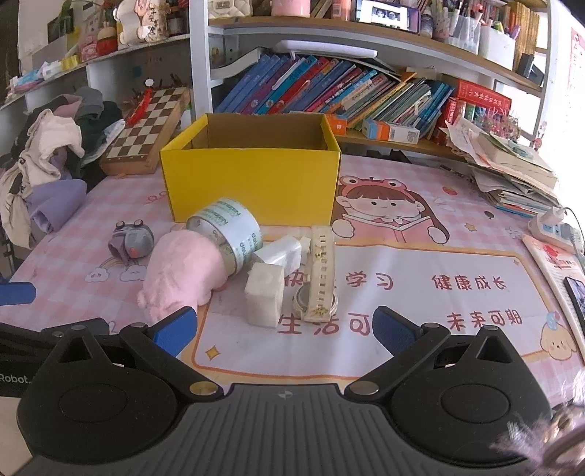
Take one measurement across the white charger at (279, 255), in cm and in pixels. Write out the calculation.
Actual size ≈ 4.2 cm
Opposite edges: (272, 242), (289, 274)
Size in the image = sqrt((289 - 272)^2 + (274 - 242)^2) = 36 px
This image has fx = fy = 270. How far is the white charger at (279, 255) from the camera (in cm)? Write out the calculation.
Depth = focal length * actual size / size in the image = 270 * 4.2 / 36 = 31.5 cm
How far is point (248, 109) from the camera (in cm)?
65.9
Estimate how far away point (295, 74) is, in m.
0.589
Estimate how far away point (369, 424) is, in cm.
4.4
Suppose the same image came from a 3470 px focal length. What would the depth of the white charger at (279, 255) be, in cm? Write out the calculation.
Depth = focal length * actual size / size in the image = 3470 * 4.2 / 36 = 404.8 cm
